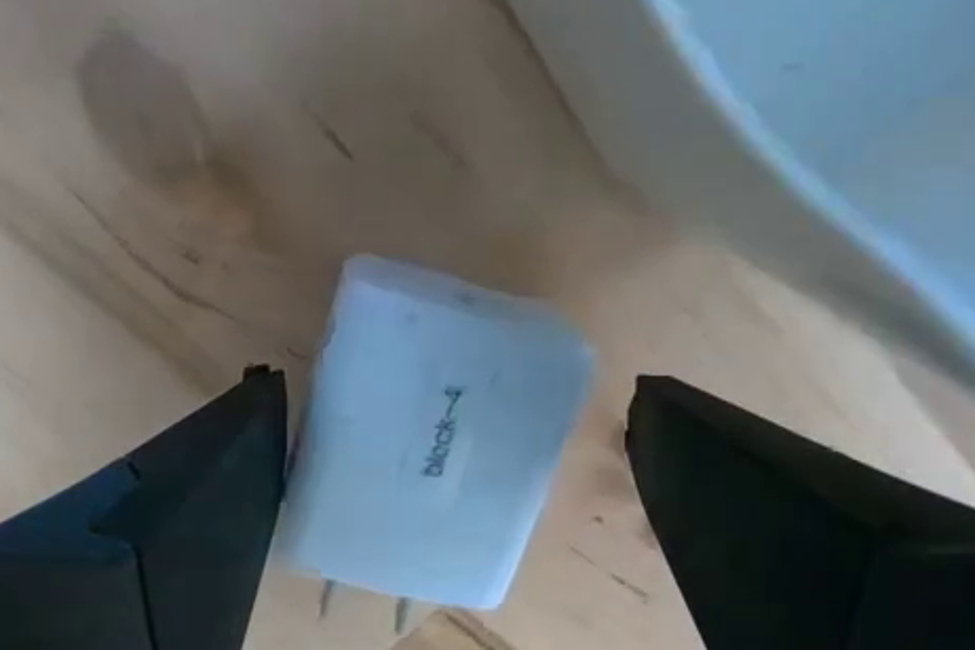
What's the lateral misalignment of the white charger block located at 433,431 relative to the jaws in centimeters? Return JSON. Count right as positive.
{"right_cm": -0.6}
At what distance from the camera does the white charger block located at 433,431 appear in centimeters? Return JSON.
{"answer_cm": 9.9}
